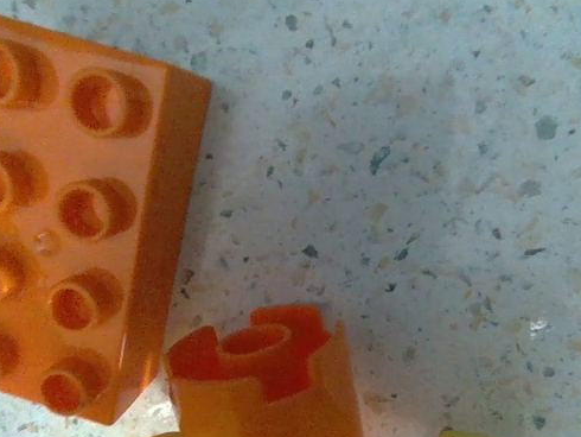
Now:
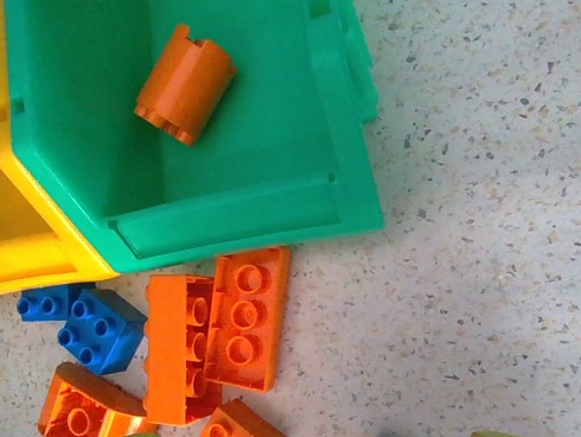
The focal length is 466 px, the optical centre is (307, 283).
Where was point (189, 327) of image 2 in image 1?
out of view
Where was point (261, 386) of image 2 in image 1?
out of view
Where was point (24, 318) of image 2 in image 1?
out of view
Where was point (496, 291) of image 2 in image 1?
out of view
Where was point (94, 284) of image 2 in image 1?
out of view
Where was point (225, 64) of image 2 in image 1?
out of view
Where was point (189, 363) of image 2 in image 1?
out of view
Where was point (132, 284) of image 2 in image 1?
out of view
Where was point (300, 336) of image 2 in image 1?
out of view
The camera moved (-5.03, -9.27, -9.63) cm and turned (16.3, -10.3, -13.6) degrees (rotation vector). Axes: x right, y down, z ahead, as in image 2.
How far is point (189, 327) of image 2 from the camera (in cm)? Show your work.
Same point in image 1: out of view, so can't triangulate
Depth by eye: about 19.9 cm
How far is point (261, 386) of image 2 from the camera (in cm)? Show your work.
Same point in image 1: out of view, so can't triangulate
Depth by eye: about 20.5 cm
